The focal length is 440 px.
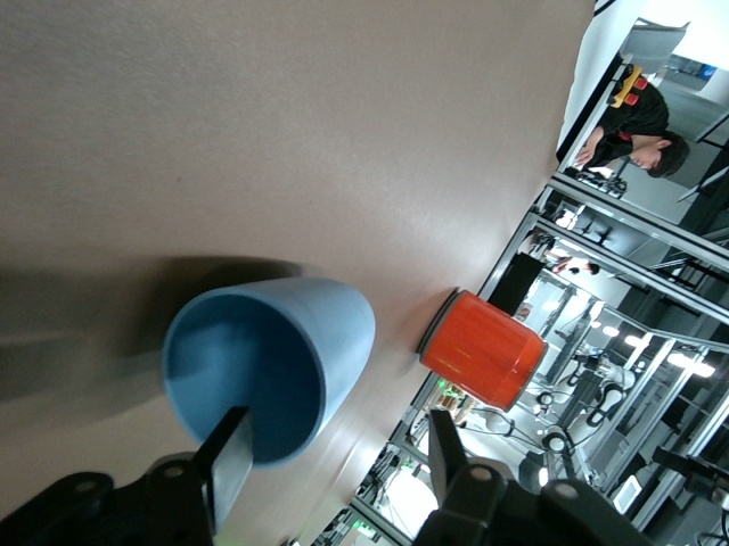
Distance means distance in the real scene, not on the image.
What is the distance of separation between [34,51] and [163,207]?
0.059m

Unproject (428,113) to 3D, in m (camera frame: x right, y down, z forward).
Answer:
(0.042, -0.113, 0.302)

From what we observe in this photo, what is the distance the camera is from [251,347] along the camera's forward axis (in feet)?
0.713

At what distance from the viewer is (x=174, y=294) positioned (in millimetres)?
176

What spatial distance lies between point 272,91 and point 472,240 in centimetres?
61.6

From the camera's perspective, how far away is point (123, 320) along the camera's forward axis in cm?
16.0

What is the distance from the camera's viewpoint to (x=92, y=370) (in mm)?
159

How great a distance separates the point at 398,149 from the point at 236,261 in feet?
0.462

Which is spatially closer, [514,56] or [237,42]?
[237,42]

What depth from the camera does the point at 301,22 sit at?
15.8 cm

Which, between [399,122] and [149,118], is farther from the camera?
[399,122]

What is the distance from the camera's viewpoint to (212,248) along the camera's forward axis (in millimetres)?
181

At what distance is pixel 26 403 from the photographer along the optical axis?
14.2cm

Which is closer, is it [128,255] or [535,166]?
[128,255]

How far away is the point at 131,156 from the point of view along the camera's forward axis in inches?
5.03

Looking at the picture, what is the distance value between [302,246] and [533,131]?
1.904 feet

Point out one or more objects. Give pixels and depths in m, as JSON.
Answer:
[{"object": "cup", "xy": [286, 364], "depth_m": 0.225}]

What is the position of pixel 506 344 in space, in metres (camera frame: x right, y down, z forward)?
(0.256, 0.123, 0.817)
